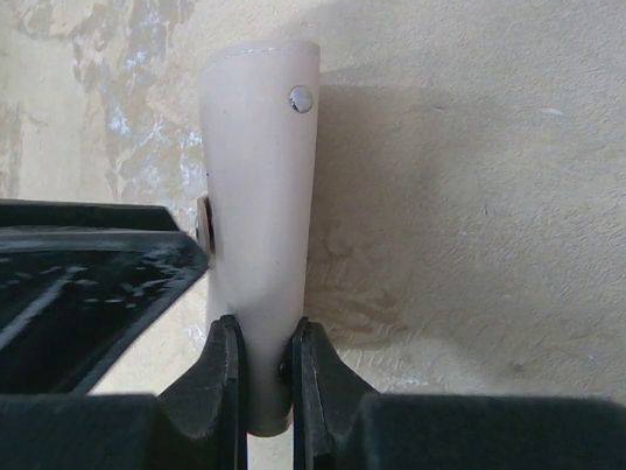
**What is the Euclidean distance from the gripper fingertips to the holder at <261, 193>?**
around 1.5 in

